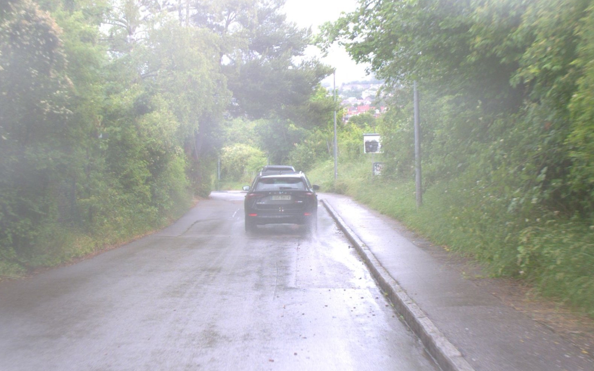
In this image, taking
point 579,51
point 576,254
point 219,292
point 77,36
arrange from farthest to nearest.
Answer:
1. point 77,36
2. point 219,292
3. point 576,254
4. point 579,51

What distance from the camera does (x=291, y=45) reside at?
200 ft

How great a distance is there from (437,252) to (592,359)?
10772 mm

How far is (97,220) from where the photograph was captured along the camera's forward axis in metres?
24.5

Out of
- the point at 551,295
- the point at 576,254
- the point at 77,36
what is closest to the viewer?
the point at 576,254

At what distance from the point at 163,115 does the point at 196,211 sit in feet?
21.3

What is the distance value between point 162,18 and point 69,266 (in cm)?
1851

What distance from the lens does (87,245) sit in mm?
21785

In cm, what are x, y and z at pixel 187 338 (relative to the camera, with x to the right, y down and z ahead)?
(-101, 140, 1182)

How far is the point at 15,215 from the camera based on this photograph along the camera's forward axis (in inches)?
721

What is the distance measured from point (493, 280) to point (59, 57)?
259 inches

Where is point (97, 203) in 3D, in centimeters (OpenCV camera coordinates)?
(-375, 33, 2416)

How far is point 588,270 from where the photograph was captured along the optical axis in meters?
11.8

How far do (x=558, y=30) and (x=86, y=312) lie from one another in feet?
21.2

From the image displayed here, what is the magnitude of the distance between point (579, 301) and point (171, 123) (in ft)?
64.0

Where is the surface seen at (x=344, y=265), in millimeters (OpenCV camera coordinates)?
(743, 1239, 20051)

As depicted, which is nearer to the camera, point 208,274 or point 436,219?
point 208,274

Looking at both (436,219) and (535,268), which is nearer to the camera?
(535,268)

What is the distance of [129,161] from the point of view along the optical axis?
95.5 feet

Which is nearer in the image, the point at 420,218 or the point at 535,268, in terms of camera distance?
the point at 535,268

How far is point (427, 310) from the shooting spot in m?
13.1

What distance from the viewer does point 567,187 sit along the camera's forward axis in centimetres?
1314

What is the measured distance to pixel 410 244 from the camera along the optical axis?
73.4 feet
